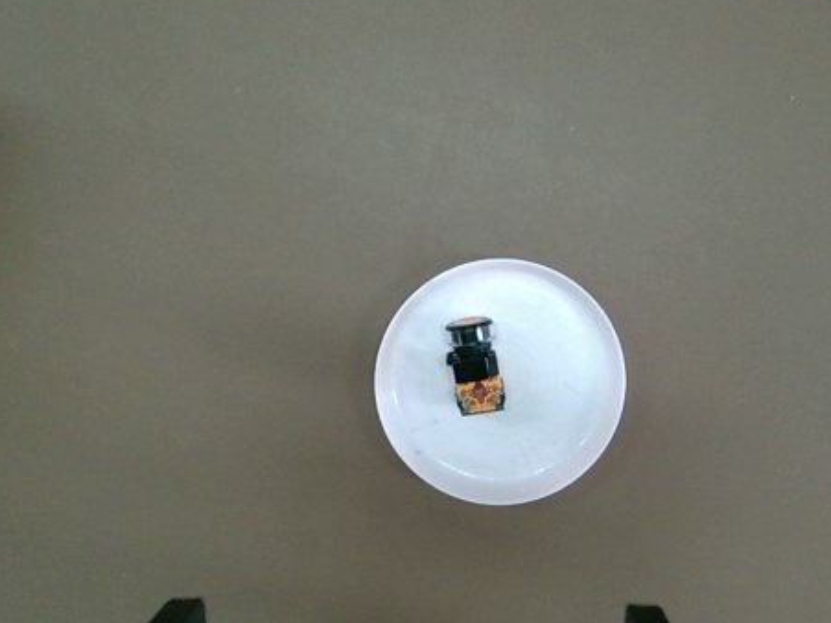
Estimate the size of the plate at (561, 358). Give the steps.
Real size ≈ 18.5 cm
Opposite edges: (374, 381), (625, 381)
Apparent size = 625 - 374 = 251 px
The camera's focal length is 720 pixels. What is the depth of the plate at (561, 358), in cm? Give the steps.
Distance = focal length × real size / apparent size = 720 × 18.5 / 251 = 53.1 cm
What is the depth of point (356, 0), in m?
0.497
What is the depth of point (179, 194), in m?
0.518
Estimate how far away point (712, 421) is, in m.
0.547
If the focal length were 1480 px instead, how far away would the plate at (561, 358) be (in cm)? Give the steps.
Distance = focal length × real size / apparent size = 1480 × 18.5 / 251 = 109.1 cm
